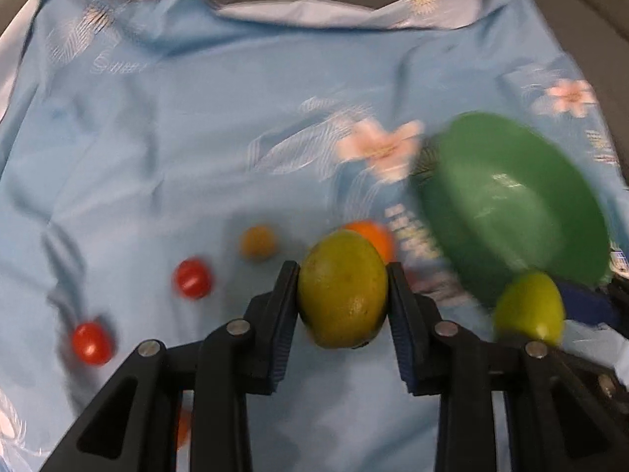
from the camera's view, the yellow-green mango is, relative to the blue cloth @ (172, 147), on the right.
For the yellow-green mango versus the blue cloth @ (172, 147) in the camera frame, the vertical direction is down.
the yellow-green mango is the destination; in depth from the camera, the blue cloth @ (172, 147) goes closer
